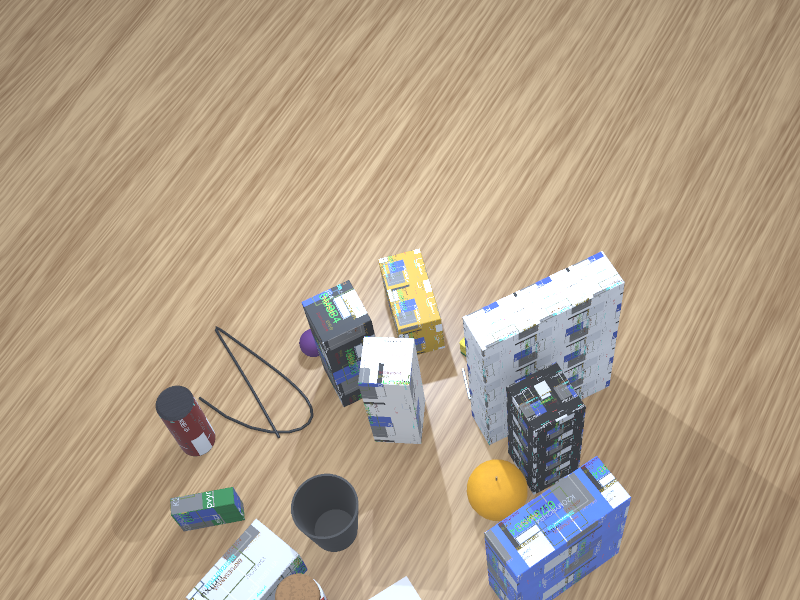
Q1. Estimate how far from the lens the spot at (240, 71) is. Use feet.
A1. 6.6

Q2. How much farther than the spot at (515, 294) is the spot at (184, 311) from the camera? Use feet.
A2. 1.2

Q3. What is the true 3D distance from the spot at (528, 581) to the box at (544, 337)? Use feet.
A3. 1.0

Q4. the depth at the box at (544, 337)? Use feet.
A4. 4.6

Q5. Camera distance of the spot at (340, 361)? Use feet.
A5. 5.1

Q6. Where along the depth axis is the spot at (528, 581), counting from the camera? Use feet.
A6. 4.4

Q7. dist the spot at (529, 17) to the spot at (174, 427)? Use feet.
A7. 3.2

